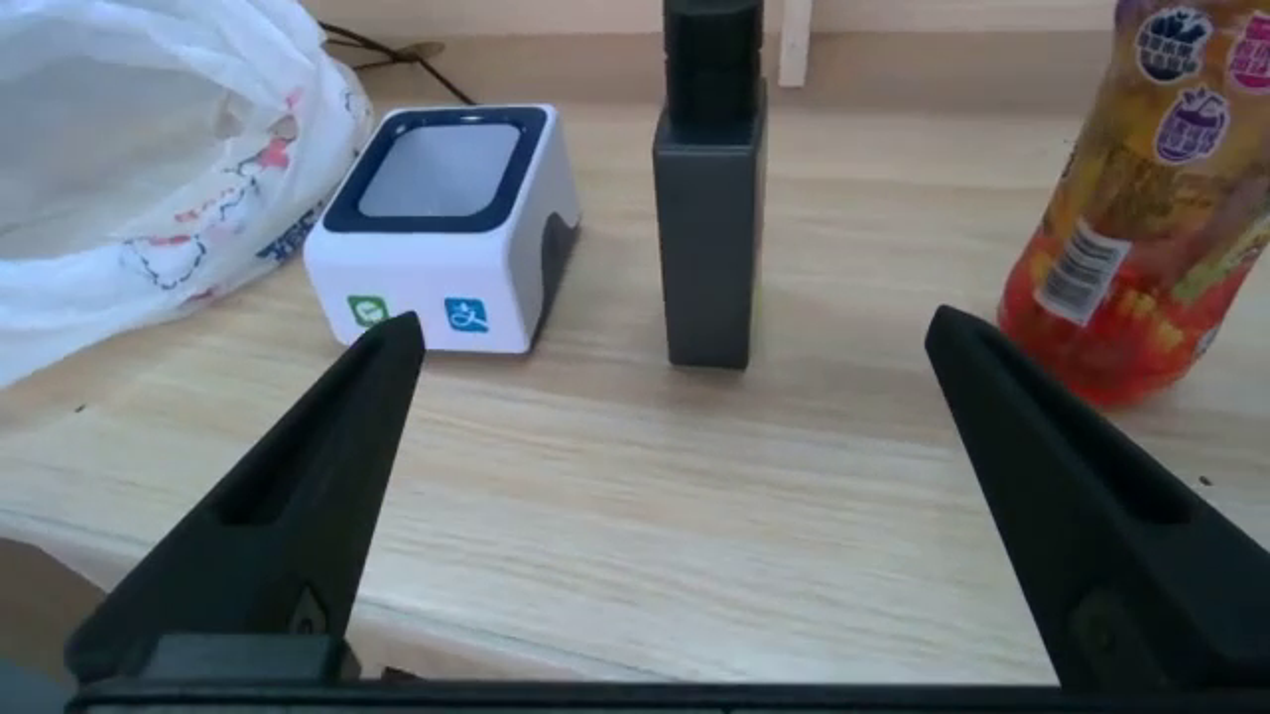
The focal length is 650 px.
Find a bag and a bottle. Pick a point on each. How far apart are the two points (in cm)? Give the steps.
Bag: pixel (187, 116), depth ≈ 49.9 cm
Bottle: pixel (711, 125), depth ≈ 21.1 cm
Difference in the image plane ≈ 39.0 cm
Depth difference = 49.9 - 21.1 = 28.8 cm
Straight-line distance = √(difference in the image plane² + depth difference²) = √(39.0² + 28.8²) = 48.5 cm
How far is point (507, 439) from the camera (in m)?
0.262
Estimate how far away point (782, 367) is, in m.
0.273
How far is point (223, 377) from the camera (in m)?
0.307
